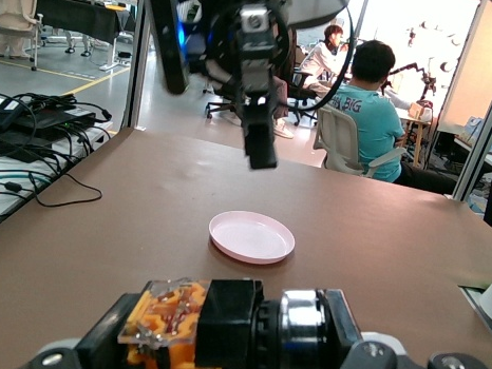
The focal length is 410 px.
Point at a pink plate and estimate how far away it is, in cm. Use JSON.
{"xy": [252, 236], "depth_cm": 90.3}
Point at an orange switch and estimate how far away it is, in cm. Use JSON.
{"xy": [171, 334], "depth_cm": 11.8}
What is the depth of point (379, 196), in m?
1.350
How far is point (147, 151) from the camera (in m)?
1.281
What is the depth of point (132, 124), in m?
1.466
